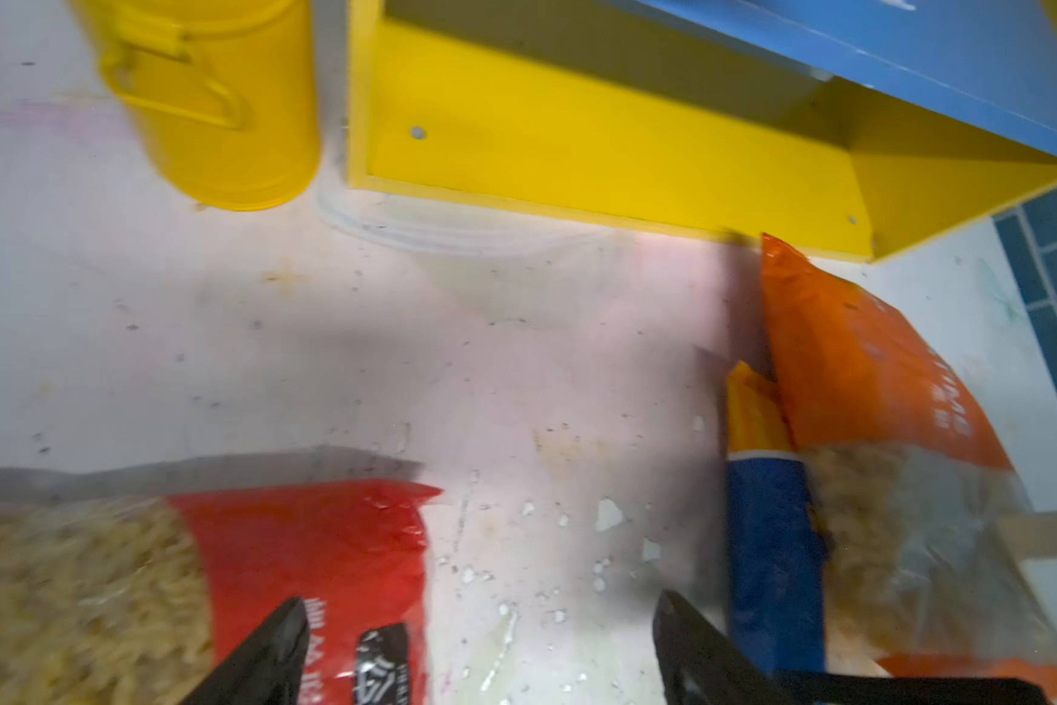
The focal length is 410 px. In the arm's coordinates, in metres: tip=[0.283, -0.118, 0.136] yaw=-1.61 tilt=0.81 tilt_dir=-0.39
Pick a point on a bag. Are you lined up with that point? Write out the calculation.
Bag: at (89, 603)
Going straight down, the gripper lands at: (402, 562)
Error right in the picture ≈ -0.107 m
Error up in the picture ≈ -0.006 m
Picture right, in the arm's axes = (cos(yaw), sin(yaw)) = (cos(-1.61), sin(-1.61)) = (-0.039, -0.999)
Picture up, in the arm's axes = (-sin(yaw), cos(yaw)) = (0.999, -0.039)
Move = error right * picture right + error up * picture up = -0.107 * (-0.039, -0.999) + (-0.006) * (0.999, -0.039) = (-0.002, 0.107) m
New position = tip + move = (0.283, -0.118) + (-0.002, 0.107) = (0.281, -0.011) m
Length of the move = sqrt((-0.002)^2 + 0.107^2) = 0.107 m
Lined up (within 0.02 m)? 0.107 >= 0.02, so no
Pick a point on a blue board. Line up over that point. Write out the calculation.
Blue board: at (967, 56)
Going straight down, the gripper lands at: (402, 562)
Error right in the picture ≈ 0.277 m
Error up in the picture ≈ 0.243 m
Picture right, in the arm's axes = (cos(yaw), sin(yaw)) = (cos(-1.61), sin(-1.61)) = (-0.039, -0.999)
Picture up, in the arm's axes = (-sin(yaw), cos(yaw)) = (0.999, -0.039)
Move = error right * picture right + error up * picture up = 0.277 * (-0.039, -0.999) + 0.243 * (0.999, -0.039) = (0.232, -0.286) m
New position = tip + move = (0.283, -0.118) + (0.232, -0.286) = (0.515, -0.404) m
Length of the move = sqrt(0.232^2 + (-0.286)^2) = 0.368 m
Already lined up (within 0.02 m)? 0.368 >= 0.02, so no
